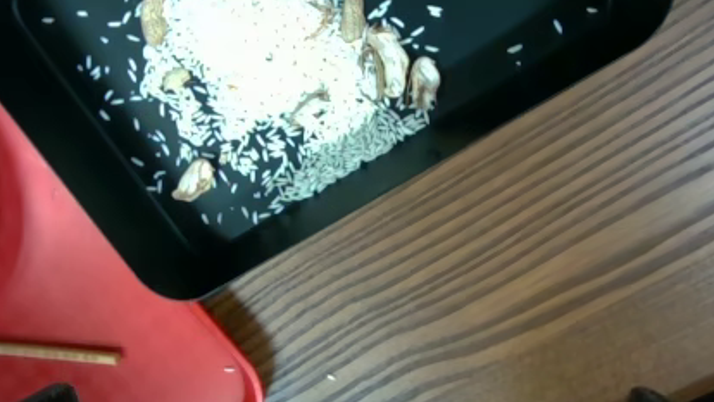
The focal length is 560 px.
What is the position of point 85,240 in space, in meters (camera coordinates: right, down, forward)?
(-0.154, 0.023, 0.314)

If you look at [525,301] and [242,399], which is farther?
[242,399]

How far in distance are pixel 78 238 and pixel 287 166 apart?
13.0 cm

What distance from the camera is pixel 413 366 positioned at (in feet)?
1.073

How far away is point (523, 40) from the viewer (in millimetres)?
263

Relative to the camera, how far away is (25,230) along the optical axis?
12.41 inches

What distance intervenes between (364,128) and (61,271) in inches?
7.75

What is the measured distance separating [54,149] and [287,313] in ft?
0.489

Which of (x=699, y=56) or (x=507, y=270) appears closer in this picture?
(x=699, y=56)

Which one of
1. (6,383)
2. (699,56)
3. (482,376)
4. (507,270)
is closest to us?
(699,56)

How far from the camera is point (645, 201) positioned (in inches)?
11.22

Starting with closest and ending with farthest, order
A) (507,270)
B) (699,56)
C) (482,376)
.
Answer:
(699,56)
(507,270)
(482,376)

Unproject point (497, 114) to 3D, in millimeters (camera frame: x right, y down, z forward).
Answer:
(64, -39, 257)

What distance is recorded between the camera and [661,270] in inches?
11.66

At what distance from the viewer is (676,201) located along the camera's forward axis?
0.931 ft

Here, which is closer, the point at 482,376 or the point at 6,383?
the point at 482,376

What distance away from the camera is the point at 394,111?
277 millimetres

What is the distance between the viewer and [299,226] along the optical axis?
28.5cm

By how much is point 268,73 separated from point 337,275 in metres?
0.115

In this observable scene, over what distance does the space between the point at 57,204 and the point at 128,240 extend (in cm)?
6.2

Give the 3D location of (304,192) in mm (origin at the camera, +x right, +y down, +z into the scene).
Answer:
(-28, -4, 295)

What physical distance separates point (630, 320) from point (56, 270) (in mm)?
327

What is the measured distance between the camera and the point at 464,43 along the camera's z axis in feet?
0.869
